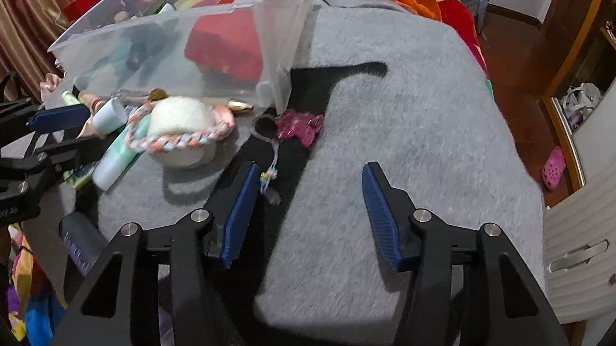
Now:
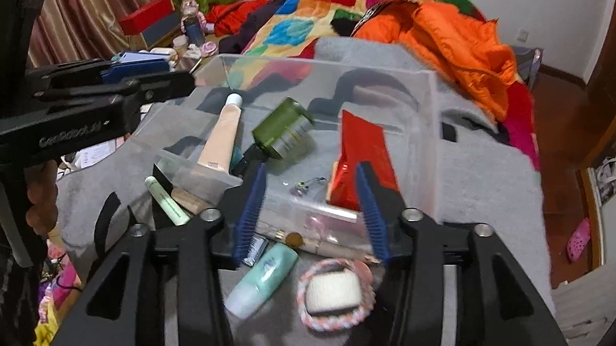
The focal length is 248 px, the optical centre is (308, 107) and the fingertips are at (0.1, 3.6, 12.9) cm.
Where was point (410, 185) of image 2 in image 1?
[289, 38]
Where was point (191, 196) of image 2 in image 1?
[92, 97]
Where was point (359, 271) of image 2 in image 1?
[215, 111]
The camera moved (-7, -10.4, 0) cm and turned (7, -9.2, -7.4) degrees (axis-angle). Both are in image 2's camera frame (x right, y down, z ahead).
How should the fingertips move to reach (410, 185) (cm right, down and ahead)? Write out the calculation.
Match in image 1: (289, 38)
Lens distortion: too large to triangulate
Estimated depth ≈ 20.6 cm
Right of the camera ≈ 9.4 cm
Down from the camera ≈ 7.2 cm
From the fingertips = (right, down, depth) − fingertips = (9.4, 7.2, 20.6) − (0.1, 3.6, 12.9) = (9.3, 3.6, 7.7) cm
Between the fingers? no
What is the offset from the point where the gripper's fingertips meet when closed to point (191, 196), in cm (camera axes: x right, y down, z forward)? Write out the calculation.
Match in image 1: (92, 97)
Lens distortion: too large to triangulate
Estimated depth ≈ 20.5 cm
Right of the camera ≈ -11.0 cm
Down from the camera ≈ 8.5 cm
From the fingertips = (right, down, depth) − fingertips = (-11.0, 8.5, 20.5) − (0.1, 3.6, 12.9) = (-11.1, 4.9, 7.6) cm
Between the fingers? no
